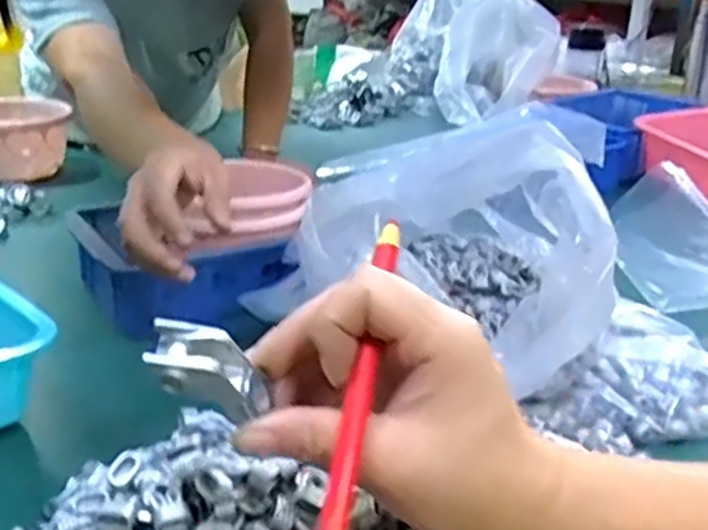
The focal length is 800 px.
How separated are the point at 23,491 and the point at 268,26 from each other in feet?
2.398

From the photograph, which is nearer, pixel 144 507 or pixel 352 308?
pixel 352 308

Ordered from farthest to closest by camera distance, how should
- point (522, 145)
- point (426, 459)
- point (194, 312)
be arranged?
point (194, 312) → point (522, 145) → point (426, 459)

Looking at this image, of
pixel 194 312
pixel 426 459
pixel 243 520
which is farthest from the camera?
pixel 194 312

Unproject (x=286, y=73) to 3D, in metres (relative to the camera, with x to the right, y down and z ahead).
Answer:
(-0.090, -0.257, 1.071)

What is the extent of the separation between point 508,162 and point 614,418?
0.662ft

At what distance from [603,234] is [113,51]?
19.62 inches

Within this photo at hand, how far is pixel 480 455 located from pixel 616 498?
2.00 inches

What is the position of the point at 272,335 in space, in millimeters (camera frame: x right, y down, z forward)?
(-30, 26, 292)

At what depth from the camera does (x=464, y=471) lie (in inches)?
10.56

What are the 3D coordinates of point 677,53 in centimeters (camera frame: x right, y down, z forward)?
(107.4, -70.2, 261.8)

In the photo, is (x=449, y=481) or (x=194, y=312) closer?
(x=449, y=481)

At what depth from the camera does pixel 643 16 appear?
2.077 m

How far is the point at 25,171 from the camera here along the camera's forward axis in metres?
1.059

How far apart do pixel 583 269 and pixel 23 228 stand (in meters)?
0.672

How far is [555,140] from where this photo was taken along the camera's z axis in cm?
52.3

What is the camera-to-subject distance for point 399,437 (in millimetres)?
267

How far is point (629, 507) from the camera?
274 millimetres

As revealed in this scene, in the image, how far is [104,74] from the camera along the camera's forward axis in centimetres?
71.3

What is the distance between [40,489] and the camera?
0.522 m

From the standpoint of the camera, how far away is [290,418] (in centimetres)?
28.0

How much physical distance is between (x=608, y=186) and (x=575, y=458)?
35.58 inches

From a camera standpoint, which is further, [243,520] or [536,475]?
[243,520]
